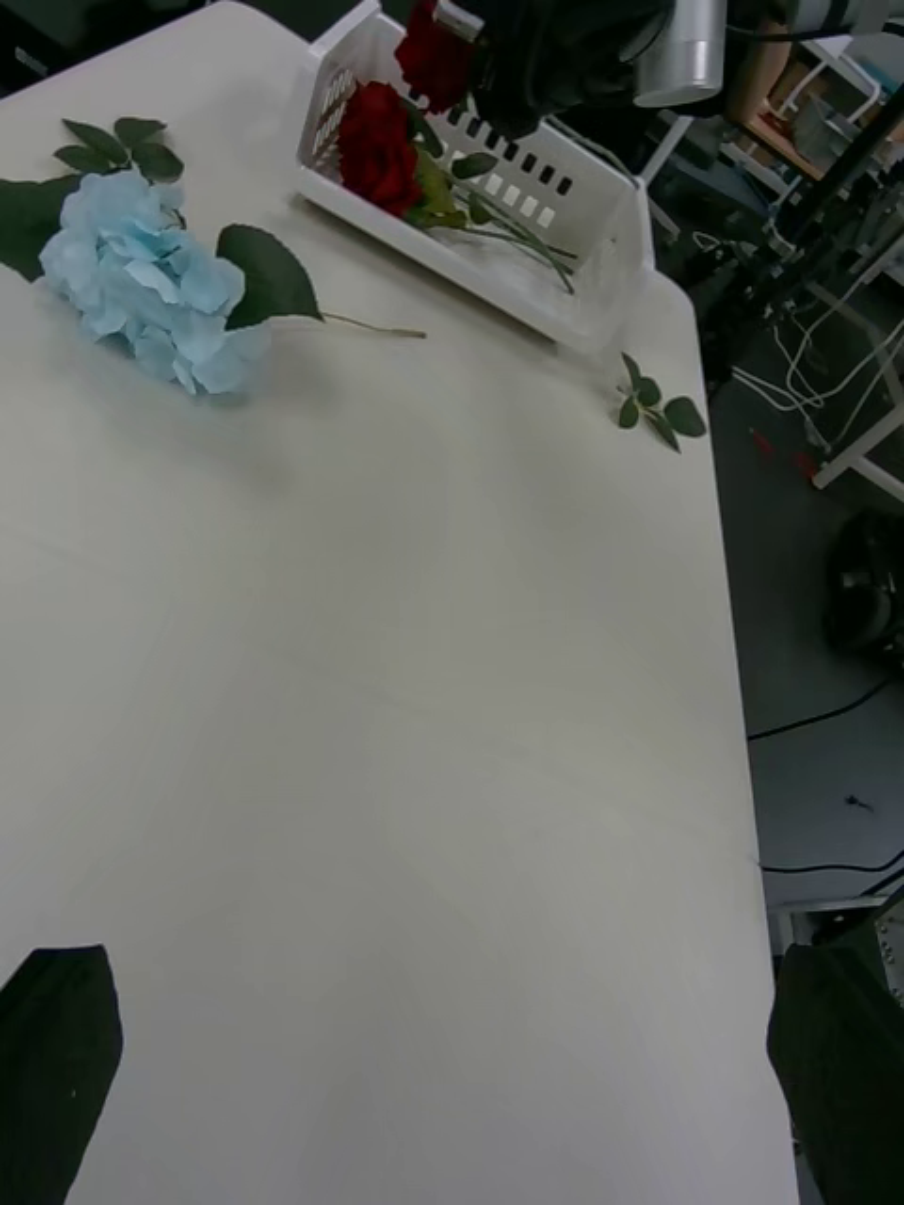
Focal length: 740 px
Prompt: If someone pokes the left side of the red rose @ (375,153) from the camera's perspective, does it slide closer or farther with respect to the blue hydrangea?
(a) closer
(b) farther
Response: b

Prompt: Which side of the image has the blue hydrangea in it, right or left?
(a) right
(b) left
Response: b

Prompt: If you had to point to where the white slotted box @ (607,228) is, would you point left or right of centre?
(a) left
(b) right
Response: b

